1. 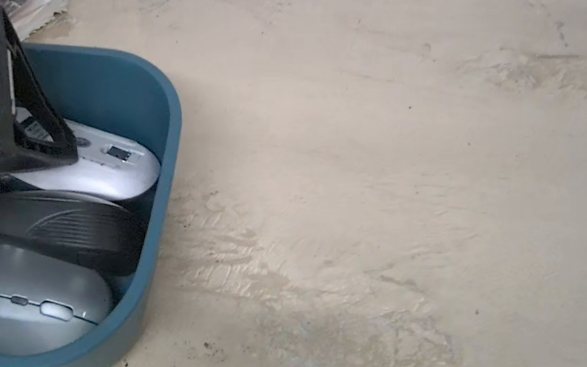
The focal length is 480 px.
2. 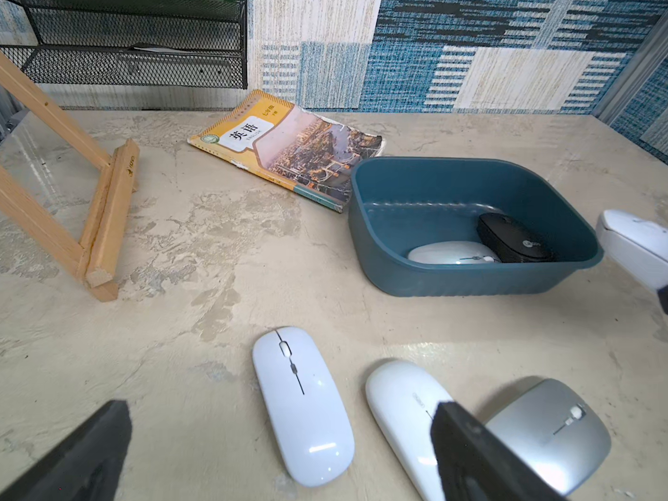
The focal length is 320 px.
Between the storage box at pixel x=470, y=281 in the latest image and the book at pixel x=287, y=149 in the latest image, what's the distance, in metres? ~0.292 m
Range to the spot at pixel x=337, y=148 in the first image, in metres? That's 0.319 m.
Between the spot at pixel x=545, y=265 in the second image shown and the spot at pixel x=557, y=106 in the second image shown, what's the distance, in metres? About 0.566 m, straight-line.
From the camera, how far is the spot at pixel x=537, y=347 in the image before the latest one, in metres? About 0.266 m.
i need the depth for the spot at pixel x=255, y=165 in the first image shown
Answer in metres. Depth: 0.303 m.
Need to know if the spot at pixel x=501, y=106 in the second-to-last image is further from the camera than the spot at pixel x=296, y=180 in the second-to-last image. Yes.
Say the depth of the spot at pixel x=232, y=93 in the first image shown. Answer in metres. Estimated at 0.335 m.
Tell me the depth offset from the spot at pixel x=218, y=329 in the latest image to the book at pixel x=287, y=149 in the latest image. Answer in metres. 0.181 m.
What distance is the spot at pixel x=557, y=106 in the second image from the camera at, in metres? Estimated at 0.737 m.
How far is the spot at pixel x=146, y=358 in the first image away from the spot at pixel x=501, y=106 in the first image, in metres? Roughly 0.263 m in a straight line.
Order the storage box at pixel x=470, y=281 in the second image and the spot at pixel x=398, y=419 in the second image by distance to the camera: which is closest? Looks like the spot at pixel x=398, y=419 in the second image.
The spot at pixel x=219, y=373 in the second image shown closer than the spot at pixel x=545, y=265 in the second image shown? Yes.
